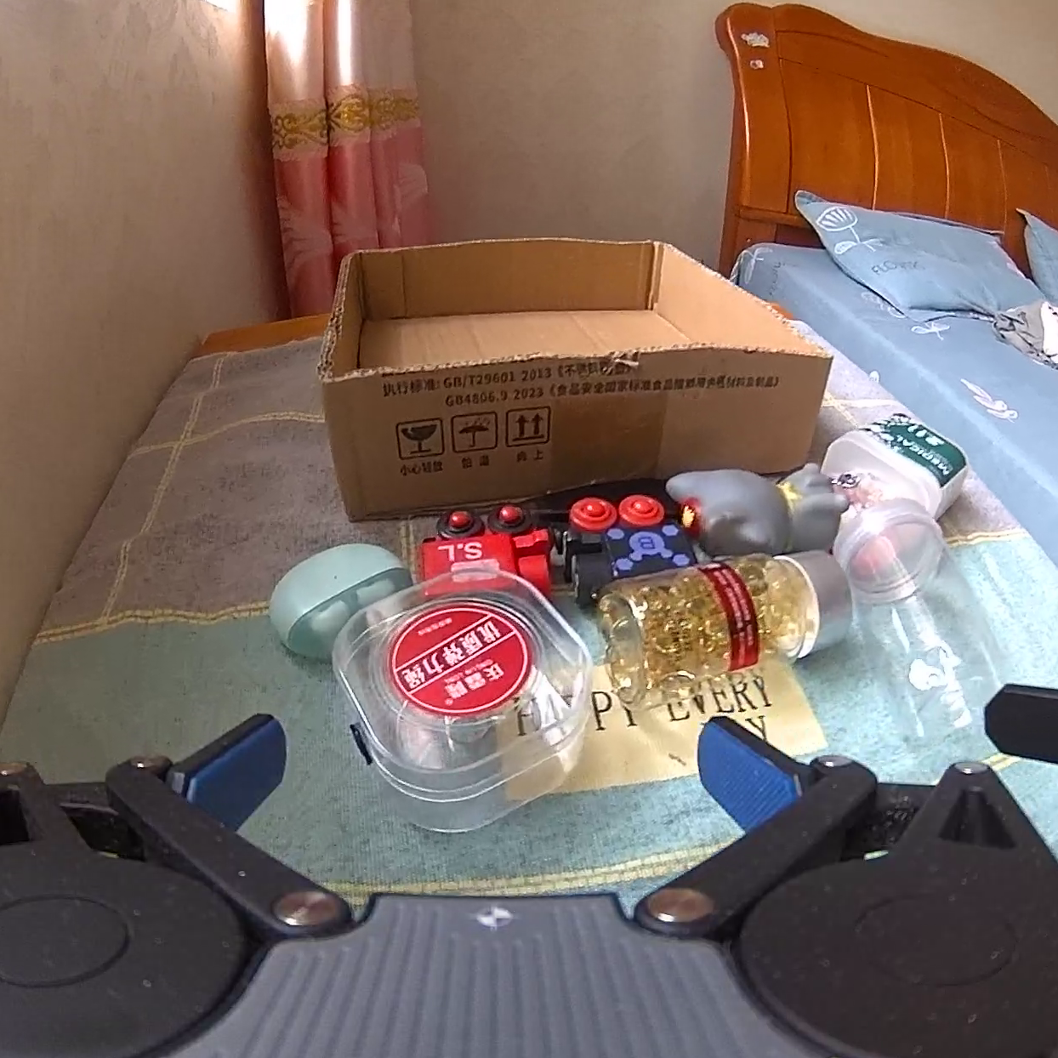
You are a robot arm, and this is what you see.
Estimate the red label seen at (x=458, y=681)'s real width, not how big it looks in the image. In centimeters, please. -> Approx. 5 cm.
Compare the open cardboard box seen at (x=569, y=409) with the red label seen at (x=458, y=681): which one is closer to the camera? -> The red label.
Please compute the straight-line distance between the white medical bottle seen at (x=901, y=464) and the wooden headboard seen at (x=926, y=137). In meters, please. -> Approx. 1.59 m.
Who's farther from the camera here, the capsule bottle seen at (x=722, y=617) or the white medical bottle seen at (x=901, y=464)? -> The white medical bottle.
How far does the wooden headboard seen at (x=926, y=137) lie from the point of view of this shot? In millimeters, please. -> Approx. 1038 mm.
